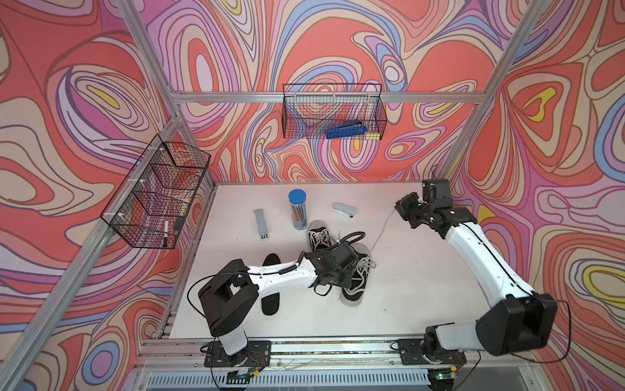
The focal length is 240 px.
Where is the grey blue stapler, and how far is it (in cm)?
(347, 211), 106.4 cm
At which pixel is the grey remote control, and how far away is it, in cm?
(262, 228), 97.6 cm
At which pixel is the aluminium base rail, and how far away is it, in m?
(320, 362), 0.740 m
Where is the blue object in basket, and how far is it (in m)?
(357, 128), 0.882 m
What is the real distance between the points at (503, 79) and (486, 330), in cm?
85.8
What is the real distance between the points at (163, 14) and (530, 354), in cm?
154.6
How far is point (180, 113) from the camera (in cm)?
94.4
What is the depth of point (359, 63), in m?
0.85
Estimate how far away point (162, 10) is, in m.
0.72
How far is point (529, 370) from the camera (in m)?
0.72
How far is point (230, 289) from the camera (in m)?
0.50
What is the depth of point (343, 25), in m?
0.76
